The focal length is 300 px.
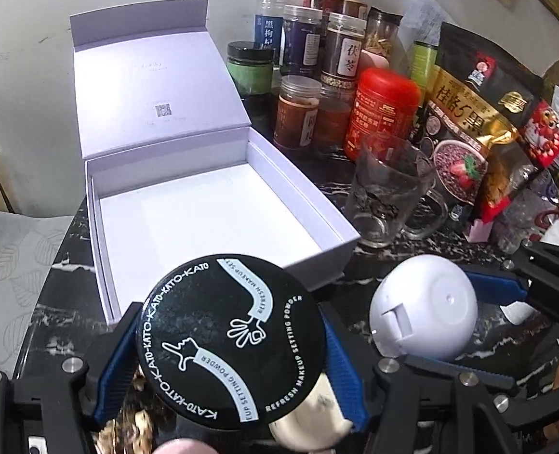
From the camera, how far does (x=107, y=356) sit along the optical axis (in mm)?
73

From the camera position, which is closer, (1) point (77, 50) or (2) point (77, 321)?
(2) point (77, 321)

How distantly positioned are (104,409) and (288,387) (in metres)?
0.057

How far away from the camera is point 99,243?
0.792 feet

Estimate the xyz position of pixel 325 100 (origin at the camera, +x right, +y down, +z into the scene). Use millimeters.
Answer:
(77, -196, 433)

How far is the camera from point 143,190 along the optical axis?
0.345m

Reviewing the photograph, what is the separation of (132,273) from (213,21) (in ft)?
1.515

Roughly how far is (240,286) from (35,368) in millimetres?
224

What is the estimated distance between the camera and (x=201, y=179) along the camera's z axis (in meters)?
0.377

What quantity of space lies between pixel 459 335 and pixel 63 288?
314 mm

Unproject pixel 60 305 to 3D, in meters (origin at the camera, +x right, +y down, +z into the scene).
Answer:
(-0.204, 0.077, 0.218)

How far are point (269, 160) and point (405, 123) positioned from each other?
0.226m

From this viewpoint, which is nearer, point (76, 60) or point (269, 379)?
point (269, 379)

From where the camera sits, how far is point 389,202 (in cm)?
28.8

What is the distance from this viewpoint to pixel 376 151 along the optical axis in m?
0.328

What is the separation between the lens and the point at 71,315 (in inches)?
8.45

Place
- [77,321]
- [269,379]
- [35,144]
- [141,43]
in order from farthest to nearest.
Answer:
[35,144] → [141,43] → [77,321] → [269,379]

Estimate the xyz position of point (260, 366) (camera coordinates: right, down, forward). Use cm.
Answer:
(-0.5, 4.6, 9.0)

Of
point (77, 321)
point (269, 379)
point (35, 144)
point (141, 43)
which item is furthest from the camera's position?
point (35, 144)

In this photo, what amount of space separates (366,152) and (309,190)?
0.075 metres

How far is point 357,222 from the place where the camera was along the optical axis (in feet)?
1.080

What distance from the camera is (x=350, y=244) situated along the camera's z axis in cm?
26.6
